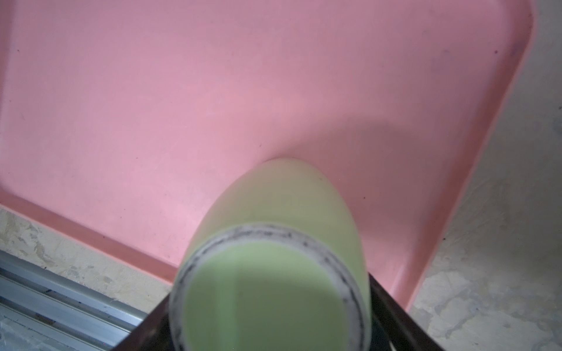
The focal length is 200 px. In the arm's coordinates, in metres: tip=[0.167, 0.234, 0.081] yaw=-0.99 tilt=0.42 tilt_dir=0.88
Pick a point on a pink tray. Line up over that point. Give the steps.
Pink tray: at (153, 95)
Where the gripper would land: (286, 233)
Error right in the image ≈ -0.108 m
Error up in the image ≈ 0.105 m
Image right, in the arm's axes = (cos(yaw), sin(yaw)) = (cos(-0.99), sin(-0.99)) = (0.549, -0.836)
Image up, in the arm's axes = (-sin(yaw), cos(yaw)) = (0.836, 0.549)
Move = error right * image right + error up * image up = -0.108 * (0.549, -0.836) + 0.105 * (0.836, 0.549) = (0.028, 0.148) m
New position = tip + move = (0.167, 0.234) + (0.028, 0.148) = (0.195, 0.382) m
Length of the move = sqrt(0.028^2 + 0.148^2) = 0.151 m
Lined up before moving (within 0.02 m)? 0.151 >= 0.02, so no
